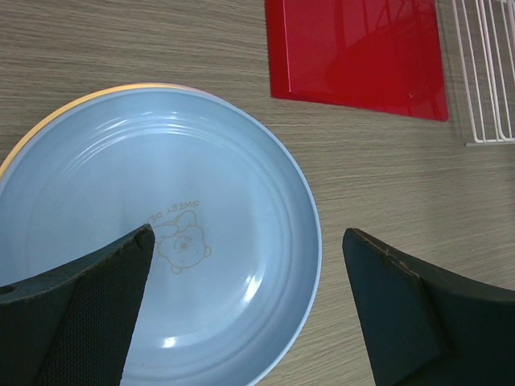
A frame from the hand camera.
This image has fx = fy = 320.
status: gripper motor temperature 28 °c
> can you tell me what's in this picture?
a light blue plate with a little bear design sits on top of another plate on a wood-look surface, with a flat red item and a white wire rack nearby and two dark gripper fingers at the bottom.
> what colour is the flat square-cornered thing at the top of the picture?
it's red.
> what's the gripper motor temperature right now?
it's 28 °c.
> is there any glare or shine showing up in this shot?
yes, there are a few bright reflections on the shiny plate.
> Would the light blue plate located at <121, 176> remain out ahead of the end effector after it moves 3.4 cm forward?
yes
